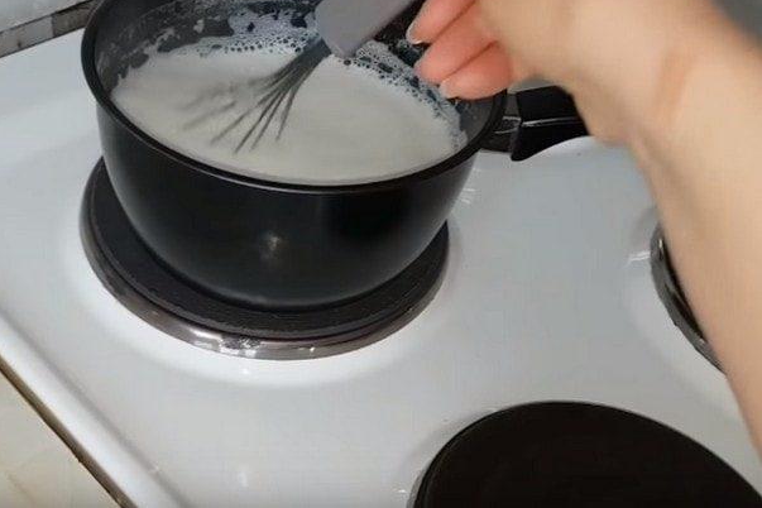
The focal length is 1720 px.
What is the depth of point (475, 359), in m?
0.764
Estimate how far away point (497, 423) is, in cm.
72.0
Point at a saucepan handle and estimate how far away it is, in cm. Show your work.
Position in the image: (541, 121)
Opposite edges: (509, 135), (575, 106)
Span in the image = √((575 - 509)² + (135 - 106)²) = 72 px
Physical span ≈ 3.3 cm
Distance = focal length × physical span / span in the image = 1720 × 3.3 / 72 = 78.8 cm
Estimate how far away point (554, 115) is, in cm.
78.6
